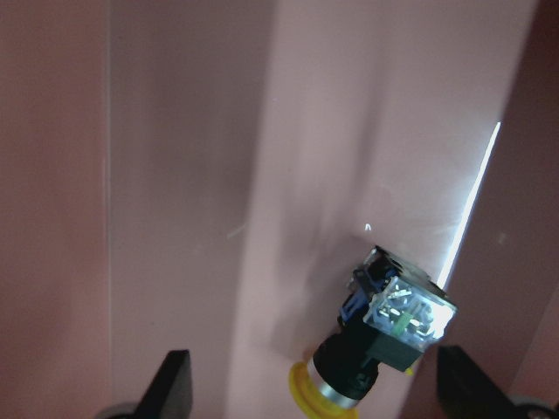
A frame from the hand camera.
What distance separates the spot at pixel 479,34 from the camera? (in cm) I'd say 15.5 cm.
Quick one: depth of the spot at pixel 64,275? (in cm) Around 14.6 cm.
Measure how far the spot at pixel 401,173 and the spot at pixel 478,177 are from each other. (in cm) ~3.4 cm
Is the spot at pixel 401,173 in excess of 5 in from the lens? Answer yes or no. yes
